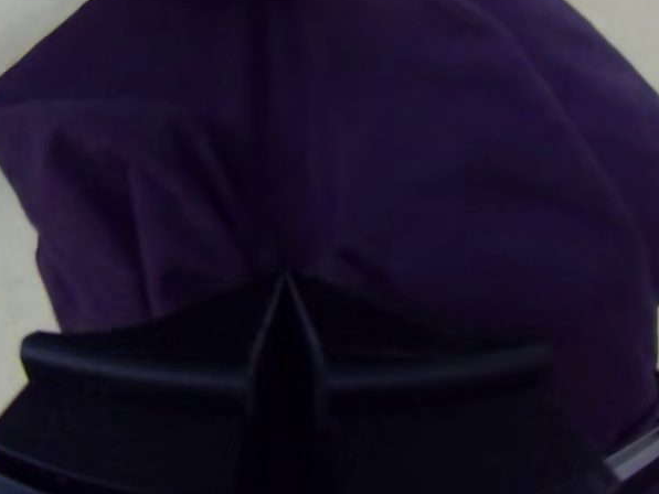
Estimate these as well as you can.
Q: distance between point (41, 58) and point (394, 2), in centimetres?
Approximately 18.7 cm.

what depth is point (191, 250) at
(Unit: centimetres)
Approximately 14.0 cm.

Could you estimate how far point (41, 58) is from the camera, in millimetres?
Approximately 143 mm.

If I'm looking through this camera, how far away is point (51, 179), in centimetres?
Approximately 13.6 cm.

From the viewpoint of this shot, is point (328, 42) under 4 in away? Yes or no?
No.

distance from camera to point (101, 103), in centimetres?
Approximately 14.3 cm.

